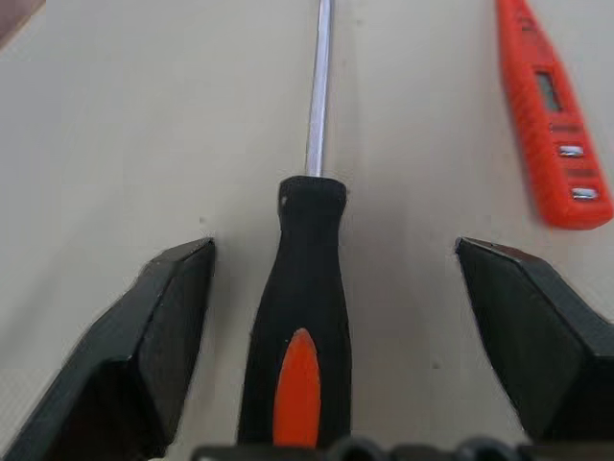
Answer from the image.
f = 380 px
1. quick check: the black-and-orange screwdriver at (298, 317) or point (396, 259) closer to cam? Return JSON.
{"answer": "black-and-orange screwdriver at (298, 317)"}
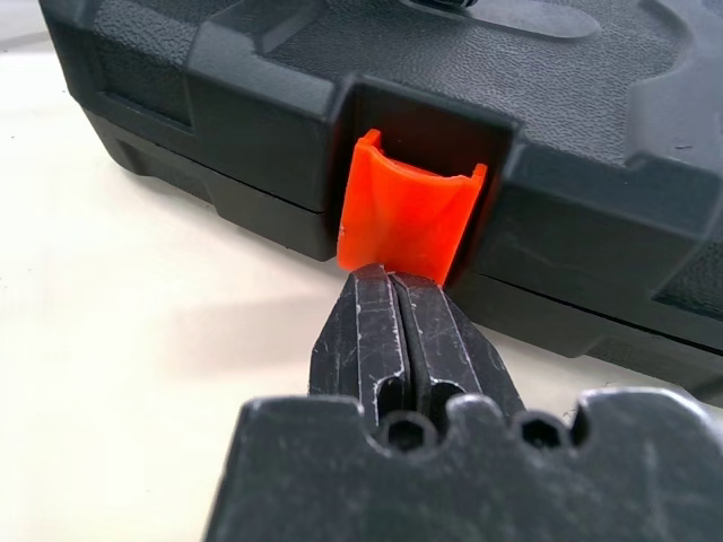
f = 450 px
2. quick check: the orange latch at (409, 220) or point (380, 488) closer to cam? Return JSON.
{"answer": "point (380, 488)"}
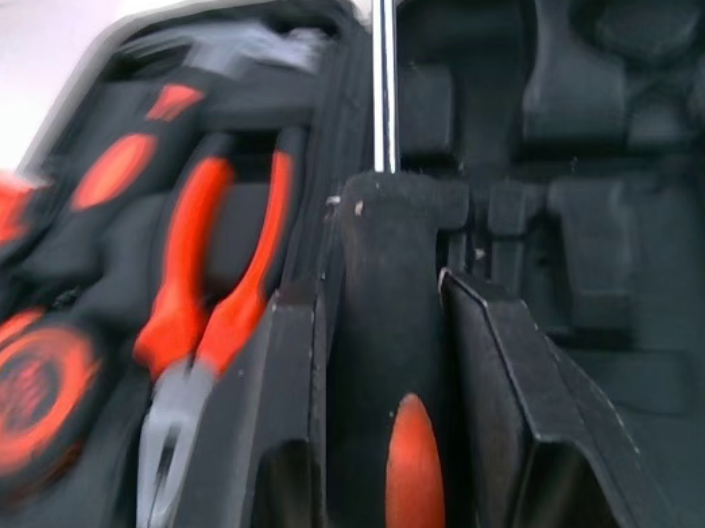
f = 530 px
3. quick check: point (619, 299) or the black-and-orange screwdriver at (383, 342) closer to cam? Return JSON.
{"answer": "black-and-orange screwdriver at (383, 342)"}
